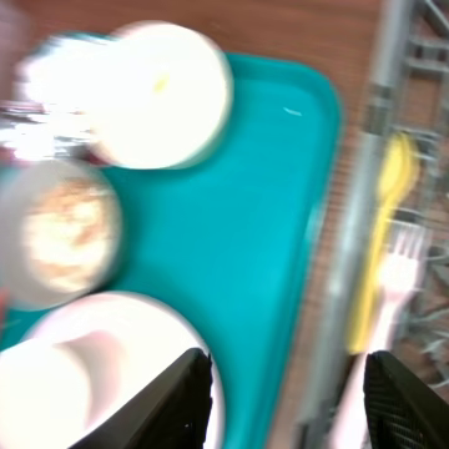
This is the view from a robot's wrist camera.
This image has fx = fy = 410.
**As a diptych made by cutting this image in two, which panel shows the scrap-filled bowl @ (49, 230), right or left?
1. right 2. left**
2

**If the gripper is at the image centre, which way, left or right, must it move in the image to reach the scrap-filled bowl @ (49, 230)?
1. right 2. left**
2

